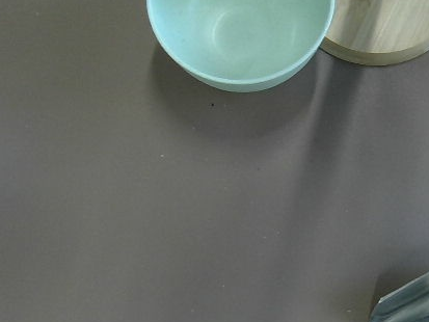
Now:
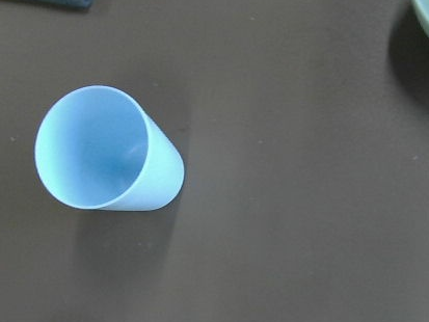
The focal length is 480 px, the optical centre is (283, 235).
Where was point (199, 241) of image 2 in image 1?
out of view
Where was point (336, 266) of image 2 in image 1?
[80, 245]
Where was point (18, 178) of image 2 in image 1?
out of view
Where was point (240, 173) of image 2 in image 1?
[4, 153]
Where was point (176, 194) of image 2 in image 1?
out of view
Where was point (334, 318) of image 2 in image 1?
[72, 292]
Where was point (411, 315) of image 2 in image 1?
[140, 294]
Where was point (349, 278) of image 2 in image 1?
[90, 257]
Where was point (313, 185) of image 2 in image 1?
[69, 170]
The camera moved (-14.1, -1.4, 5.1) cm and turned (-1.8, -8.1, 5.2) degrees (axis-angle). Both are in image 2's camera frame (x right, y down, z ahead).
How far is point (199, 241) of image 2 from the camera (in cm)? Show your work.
In image 1: out of view, so can't triangulate
Depth by eye ≈ 36.1 cm
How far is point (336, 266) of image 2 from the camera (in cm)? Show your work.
In image 1: (80, 245)
Lens distortion: small
Without the rotation = (80, 245) rotated by (1.8, 8.1, -5.2) degrees = (157, 244)
Shift in x = 157 - 336 = -179 px
Pixels from centre = 157 - 283 = -126 px
Depth = (focal length * move right - pixels from centre * move ahead) / shift = (480 * (-14.1) - (-126) * 5.1) / (-179) = (-6768 - (-642.6)) / (-179) = -6125.4 / (-179) = 34.2 cm
